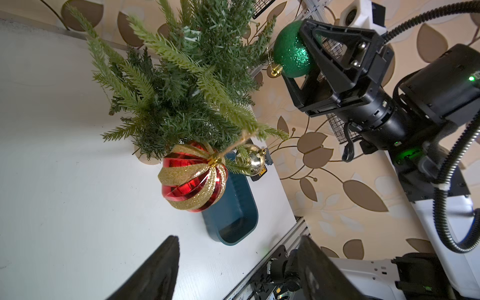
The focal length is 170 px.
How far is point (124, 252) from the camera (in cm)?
33.6
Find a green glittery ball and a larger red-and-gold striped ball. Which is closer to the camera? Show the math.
Green glittery ball: at (292, 56), depth ≈ 20.4 cm
Larger red-and-gold striped ball: at (194, 174), depth ≈ 15.9 cm
Depths: 15.9 < 20.4
Answer: larger red-and-gold striped ball
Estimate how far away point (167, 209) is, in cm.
41.5
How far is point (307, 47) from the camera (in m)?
0.197
